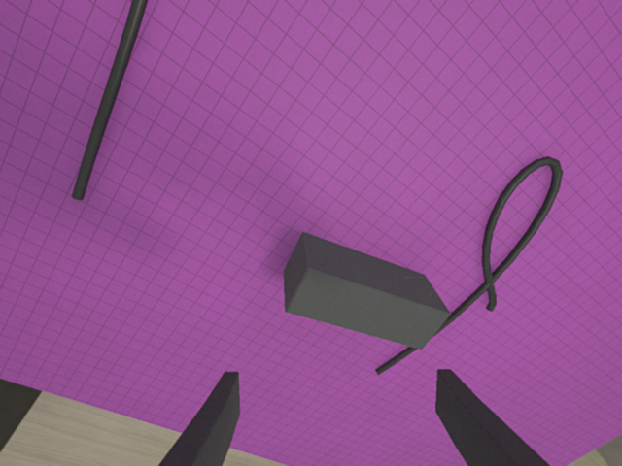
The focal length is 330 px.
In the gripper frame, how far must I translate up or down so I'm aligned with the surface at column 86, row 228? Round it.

5 centimeters up

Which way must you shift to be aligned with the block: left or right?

right

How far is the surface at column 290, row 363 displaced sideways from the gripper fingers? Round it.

3 centimeters to the left

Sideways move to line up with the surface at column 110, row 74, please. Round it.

12 centimeters to the left

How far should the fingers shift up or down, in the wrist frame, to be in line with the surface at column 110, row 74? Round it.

14 centimeters up

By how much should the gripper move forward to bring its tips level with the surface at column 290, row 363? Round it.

17 centimeters

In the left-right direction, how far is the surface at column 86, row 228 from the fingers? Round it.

16 centimeters to the left

